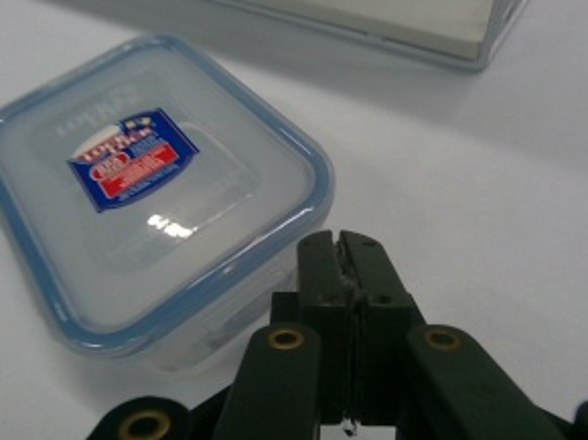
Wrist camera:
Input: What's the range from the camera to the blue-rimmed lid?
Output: 14.4 cm.
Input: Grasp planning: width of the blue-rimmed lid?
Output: 9.3 cm.
